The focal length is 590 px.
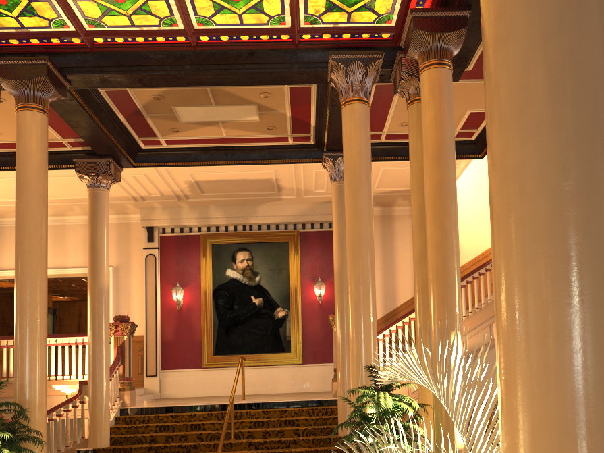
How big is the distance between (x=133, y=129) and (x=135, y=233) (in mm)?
5880

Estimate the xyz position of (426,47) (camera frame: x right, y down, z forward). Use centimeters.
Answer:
(134, -192, 678)

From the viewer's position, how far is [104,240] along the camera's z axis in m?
10.5

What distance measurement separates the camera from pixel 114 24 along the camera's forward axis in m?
7.44

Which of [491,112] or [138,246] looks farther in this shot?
[138,246]

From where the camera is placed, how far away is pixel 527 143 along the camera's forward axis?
146 cm

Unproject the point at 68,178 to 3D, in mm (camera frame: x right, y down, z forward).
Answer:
(-4903, -949, 12987)

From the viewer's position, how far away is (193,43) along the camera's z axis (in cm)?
773

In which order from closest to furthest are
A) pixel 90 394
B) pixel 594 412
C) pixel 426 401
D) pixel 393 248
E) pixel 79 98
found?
pixel 594 412 → pixel 426 401 → pixel 79 98 → pixel 90 394 → pixel 393 248

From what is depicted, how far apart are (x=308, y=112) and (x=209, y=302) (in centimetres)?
681

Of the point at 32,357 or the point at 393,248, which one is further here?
the point at 393,248

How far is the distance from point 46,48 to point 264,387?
933 centimetres

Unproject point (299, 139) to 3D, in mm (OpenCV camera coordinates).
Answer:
(-46, -1512, 10904)

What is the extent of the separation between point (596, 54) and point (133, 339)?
14.9 meters

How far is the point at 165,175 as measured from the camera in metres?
13.0

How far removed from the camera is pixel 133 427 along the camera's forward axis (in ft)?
33.3

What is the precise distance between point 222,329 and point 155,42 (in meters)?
8.55

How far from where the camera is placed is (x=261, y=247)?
1537cm

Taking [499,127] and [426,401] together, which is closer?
[499,127]

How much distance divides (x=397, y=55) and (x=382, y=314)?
8.83m

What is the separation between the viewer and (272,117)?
32.7ft

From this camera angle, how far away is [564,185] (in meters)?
1.39

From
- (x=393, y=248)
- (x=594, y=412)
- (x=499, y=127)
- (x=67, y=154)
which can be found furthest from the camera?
(x=393, y=248)
